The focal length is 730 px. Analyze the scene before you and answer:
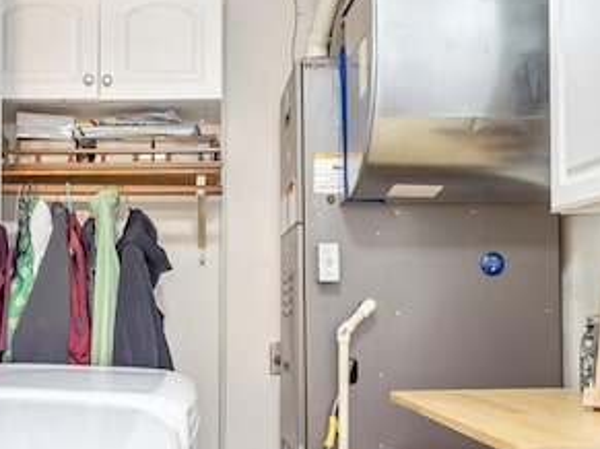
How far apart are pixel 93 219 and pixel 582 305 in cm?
145

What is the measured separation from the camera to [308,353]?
6.98ft

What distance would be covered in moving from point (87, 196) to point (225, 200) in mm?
503

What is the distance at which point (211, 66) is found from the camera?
2412 mm

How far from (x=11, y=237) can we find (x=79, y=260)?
0.24m

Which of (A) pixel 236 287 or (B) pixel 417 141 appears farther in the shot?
(A) pixel 236 287

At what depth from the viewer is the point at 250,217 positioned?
104 inches

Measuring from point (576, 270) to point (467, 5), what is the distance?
0.81 m

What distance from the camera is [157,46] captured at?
7.89 feet

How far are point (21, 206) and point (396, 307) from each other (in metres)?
1.21

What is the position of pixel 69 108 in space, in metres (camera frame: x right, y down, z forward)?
(-0.79, -0.39, 2.46)

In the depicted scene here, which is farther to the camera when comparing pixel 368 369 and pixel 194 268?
pixel 194 268

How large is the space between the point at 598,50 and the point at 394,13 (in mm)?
575

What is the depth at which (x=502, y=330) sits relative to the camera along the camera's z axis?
2194 millimetres

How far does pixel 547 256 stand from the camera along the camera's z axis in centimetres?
225

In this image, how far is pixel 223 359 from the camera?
254cm

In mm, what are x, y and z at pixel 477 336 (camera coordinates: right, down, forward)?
(506, 333, 2185)

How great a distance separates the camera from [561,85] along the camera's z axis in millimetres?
1613

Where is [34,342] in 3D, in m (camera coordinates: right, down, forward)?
(-0.77, 0.34, 2.01)

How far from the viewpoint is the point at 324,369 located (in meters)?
2.12
